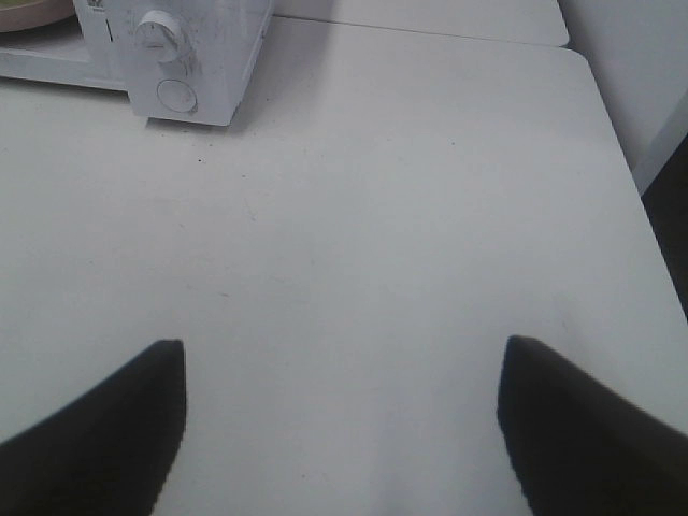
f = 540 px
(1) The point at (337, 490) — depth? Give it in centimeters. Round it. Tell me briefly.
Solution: The depth of the point at (337, 490) is 32 centimeters.
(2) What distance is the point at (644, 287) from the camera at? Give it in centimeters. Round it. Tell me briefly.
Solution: The camera is separated from the point at (644, 287) by 44 centimeters.
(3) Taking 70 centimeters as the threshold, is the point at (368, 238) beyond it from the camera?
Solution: No.
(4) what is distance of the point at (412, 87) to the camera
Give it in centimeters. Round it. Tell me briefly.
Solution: The depth of the point at (412, 87) is 60 centimeters.
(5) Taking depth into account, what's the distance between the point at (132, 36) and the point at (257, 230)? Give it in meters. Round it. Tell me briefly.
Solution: The point at (132, 36) and the point at (257, 230) are 0.19 meters apart.
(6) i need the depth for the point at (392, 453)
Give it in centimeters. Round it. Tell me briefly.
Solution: Seen from the camera, the point at (392, 453) lies at a depth of 34 centimeters.
